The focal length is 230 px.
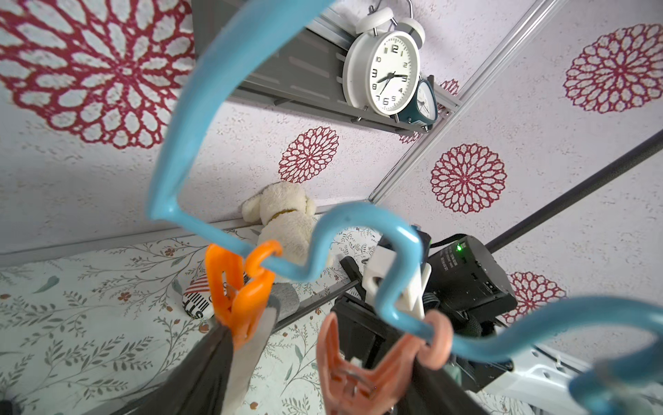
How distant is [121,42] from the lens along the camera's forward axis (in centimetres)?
25.1

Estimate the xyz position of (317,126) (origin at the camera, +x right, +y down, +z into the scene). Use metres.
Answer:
(0.003, -0.168, 0.522)

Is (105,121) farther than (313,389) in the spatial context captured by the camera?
No

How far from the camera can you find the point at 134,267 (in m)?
0.388

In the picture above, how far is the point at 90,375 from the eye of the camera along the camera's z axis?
0.289 metres

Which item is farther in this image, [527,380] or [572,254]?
[572,254]

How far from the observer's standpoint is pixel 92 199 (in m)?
0.358

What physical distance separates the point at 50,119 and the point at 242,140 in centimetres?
24.2

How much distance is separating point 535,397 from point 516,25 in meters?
0.829

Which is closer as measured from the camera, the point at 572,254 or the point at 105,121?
the point at 105,121

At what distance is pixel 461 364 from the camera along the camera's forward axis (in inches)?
9.30

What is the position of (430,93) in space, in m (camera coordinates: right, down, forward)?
(0.236, -0.215, 0.474)

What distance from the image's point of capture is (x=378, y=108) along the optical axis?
348 mm

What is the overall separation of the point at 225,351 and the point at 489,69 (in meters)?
0.935

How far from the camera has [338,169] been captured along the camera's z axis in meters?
0.721

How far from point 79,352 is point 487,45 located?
1037 mm

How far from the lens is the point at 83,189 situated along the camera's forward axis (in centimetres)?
34.0

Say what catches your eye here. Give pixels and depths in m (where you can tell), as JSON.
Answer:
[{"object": "plush toy", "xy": [284, 211], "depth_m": 0.536}, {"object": "orange peg", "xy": [237, 287]}]
